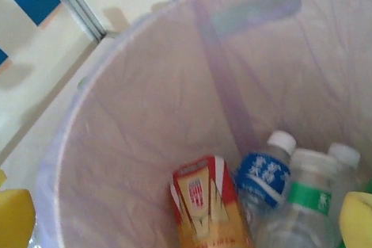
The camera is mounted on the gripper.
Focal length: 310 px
- left/right shift for the blue-labelled bottle at pixel (264, 178): Right by 3.1in
- forward end effector travel left to the blue-labelled bottle at pixel (264, 178): 6.8in
- the green-labelled bottle at pixel (301, 221) left-right relation to gripper: Right
- the red-and-gold can at pixel (208, 221) left or right of hand: Right
- the liner at pixel (169, 103) offset left or right of the jaws: Left by 0.6in
- the red-and-gold can at pixel (208, 221) offset above or below gripper aim (wrist camera): Down by 5.0in
